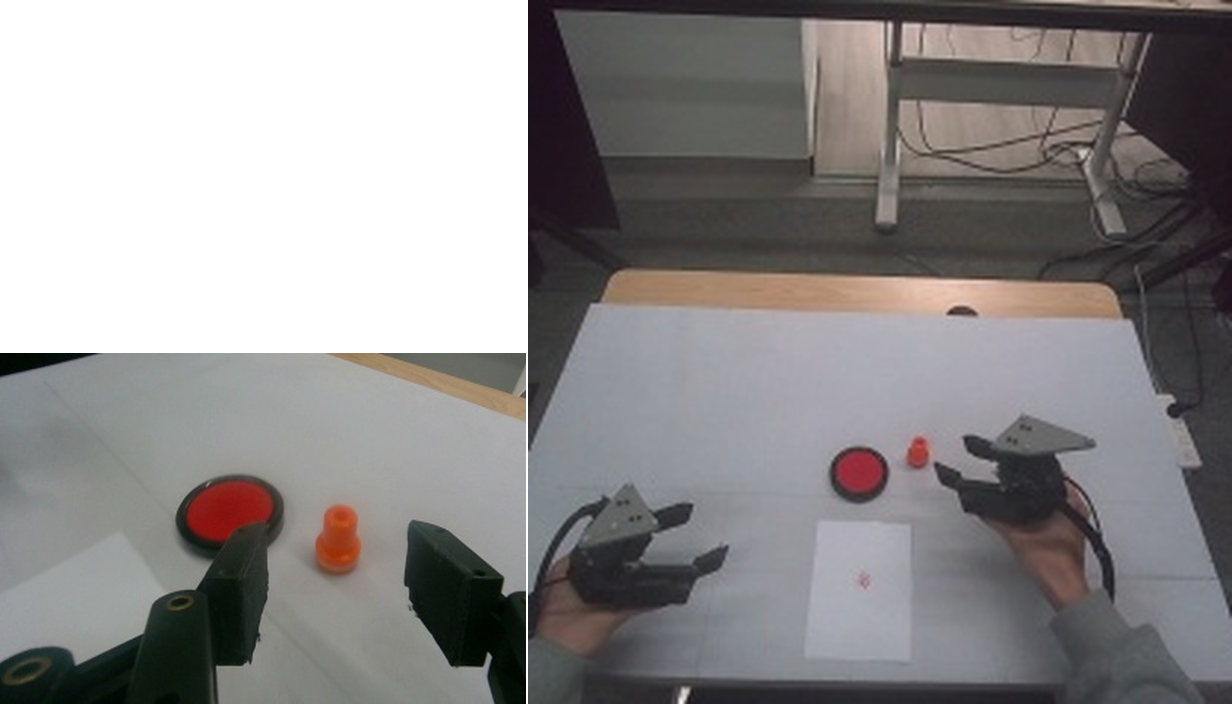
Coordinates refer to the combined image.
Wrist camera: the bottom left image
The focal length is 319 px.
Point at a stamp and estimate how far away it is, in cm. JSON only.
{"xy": [336, 537], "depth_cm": 16.9}
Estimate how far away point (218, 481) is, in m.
0.225
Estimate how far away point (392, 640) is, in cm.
15.7
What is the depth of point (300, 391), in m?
0.346
